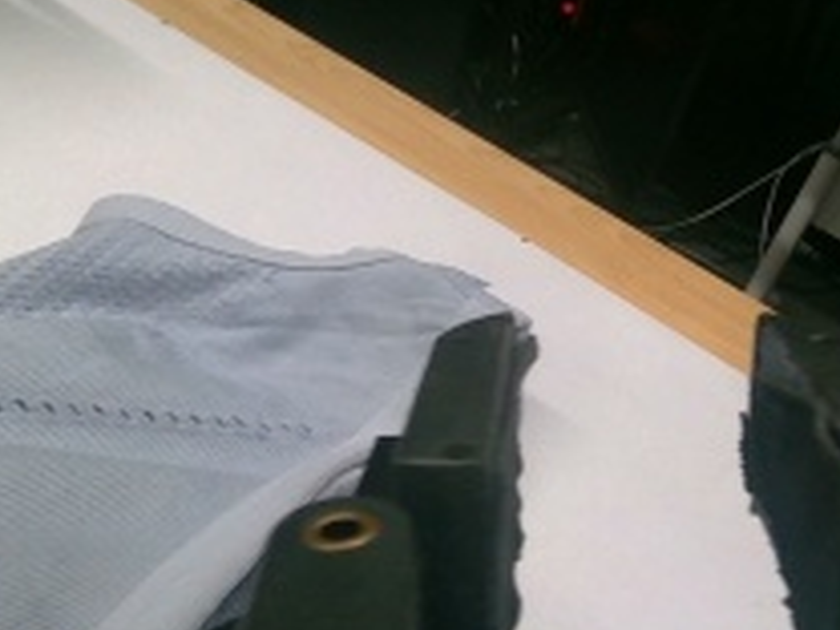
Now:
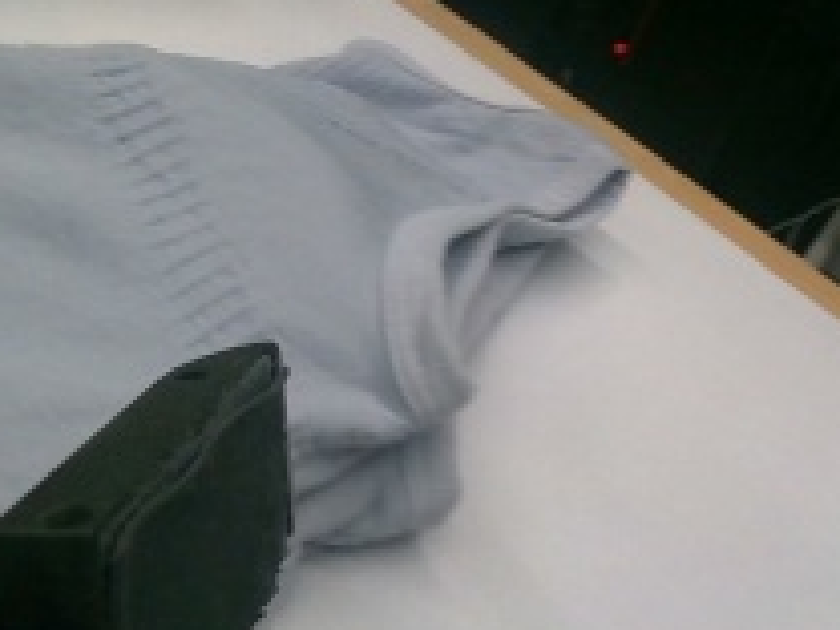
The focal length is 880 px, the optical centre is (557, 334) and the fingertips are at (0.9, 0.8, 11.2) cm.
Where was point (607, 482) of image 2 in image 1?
out of view
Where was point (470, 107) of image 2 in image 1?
[281, 276]
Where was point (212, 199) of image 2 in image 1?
out of view
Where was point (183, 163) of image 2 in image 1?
out of view
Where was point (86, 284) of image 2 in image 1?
out of view
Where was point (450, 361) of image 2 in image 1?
out of view
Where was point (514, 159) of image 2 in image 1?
[356, 341]
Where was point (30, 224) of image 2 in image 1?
out of view
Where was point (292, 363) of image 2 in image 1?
out of view
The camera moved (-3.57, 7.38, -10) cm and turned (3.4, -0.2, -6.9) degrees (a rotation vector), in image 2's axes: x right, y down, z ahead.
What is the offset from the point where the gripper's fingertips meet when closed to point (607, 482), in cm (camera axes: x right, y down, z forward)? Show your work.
Same point in image 1: out of view, so can't triangulate
Depth by eye ≈ 24.7 cm
Right of the camera = (x - centre x) * depth / focal length = (607 - 557) * 24.7 / 880 = 1.4 cm
Down from the camera = (y - centre y) * depth / focal length = (482 - 334) * 24.7 / 880 = 4.2 cm
Offset = (right, down, depth) - fingertips = (1.4, 4.2, 24.7) - (0.9, 0.8, 11.2) = (0.5, 3.4, 13.5) cm
Would the fingertips close on that exact spot? no
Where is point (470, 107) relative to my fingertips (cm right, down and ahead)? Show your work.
Same point in image 1: (281, 276)
Lens distortion: small
Without the rotation = (281, 276) rotated by (-3.4, 0.2, 6.9) degrees = (291, 296)
Disparity in y = 296 - 107 = 189 px
Pixels from centre = 296 - 334 = -38 px
Depth = (focal length * move down - pixels from centre * move ahead) / disparity = (880 * 7.38 - (-38) * (-10)) / 189 = (6494.4 - 380) / 189 = 6114.4 / 189 = 32.4 cm
Right of the camera = (x - centre x) * depth / focal length = (470 - 557) * 32.4 / 880 = -3.2 cm
Down from the camera = (y - centre y) * depth / focal length = (107 - 334) * 32.4 / 880 = -8.4 cm
Offset = (right, down, depth) - fingertips = (-3.2, -8.4, 32.4) - (0.9, 0.8, 11.2) = (-4.1, -9.2, 21.2) cm
Would the fingertips close on that exact spot? no
